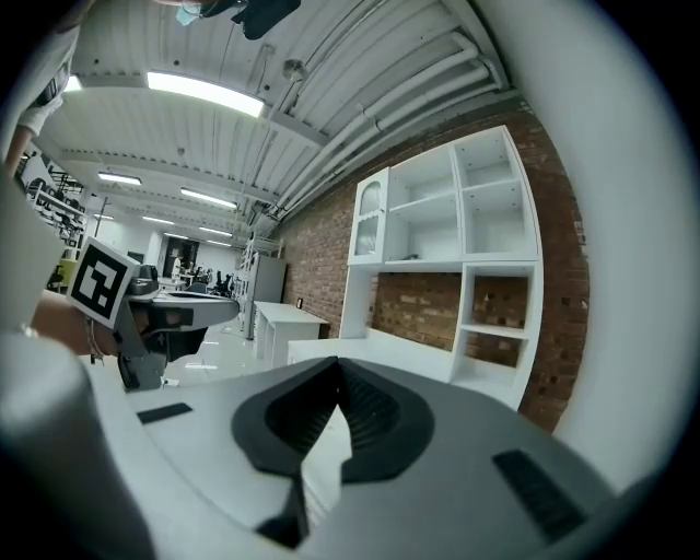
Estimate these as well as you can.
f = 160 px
Prompt: How far off is point <398, 323> from whoever took this picture (cm)?
Response: 111.0 centimetres

Prompt: distance camera point <351, 353>
Report lengths in cm.
Response: 85.2 centimetres

Prompt: Could you estimate how far point <451, 185> is from the camera (cm)?
Response: 85.0 centimetres

